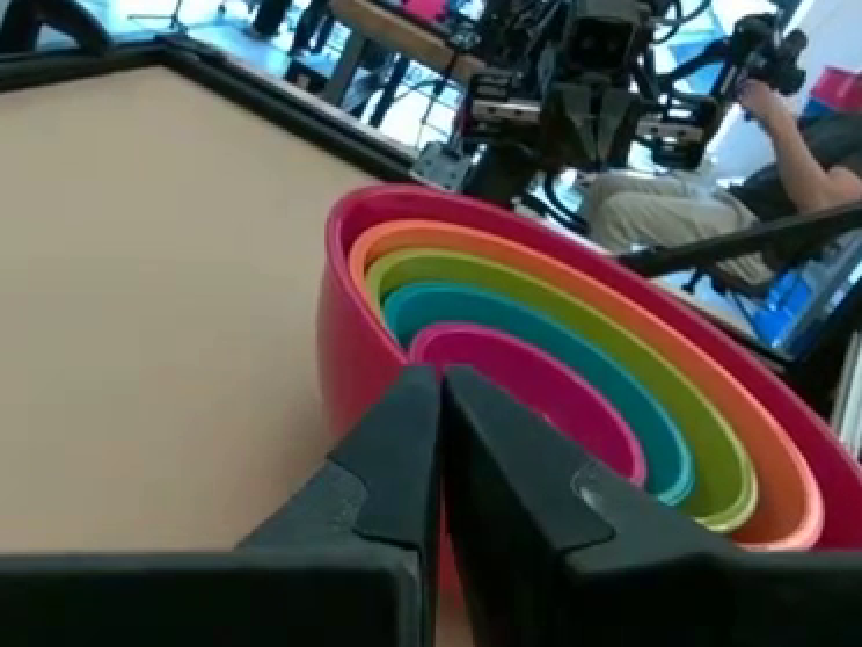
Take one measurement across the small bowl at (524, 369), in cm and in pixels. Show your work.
True span ~ 11.5 cm
Edge pixels: (427, 328), (640, 446)
Span in the image = sqrt((640 - 427)**2 + (446 - 328)**2) = 244 px
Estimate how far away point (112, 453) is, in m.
0.309
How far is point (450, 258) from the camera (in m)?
0.414
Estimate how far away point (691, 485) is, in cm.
33.4
